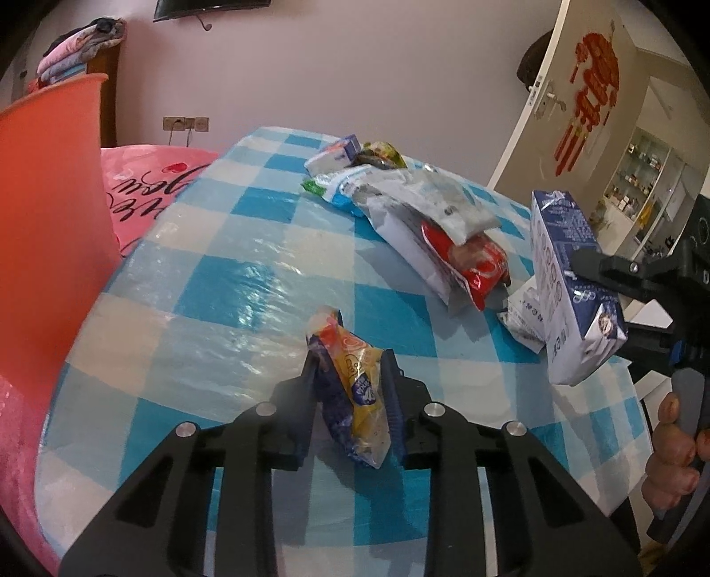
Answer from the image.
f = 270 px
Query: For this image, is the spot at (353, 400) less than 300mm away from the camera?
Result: yes
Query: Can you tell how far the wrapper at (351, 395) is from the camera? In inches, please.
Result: 4.2in
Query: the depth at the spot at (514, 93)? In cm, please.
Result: 97.6cm
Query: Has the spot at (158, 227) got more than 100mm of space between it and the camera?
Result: yes
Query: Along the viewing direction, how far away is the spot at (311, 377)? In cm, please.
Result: 9.6cm
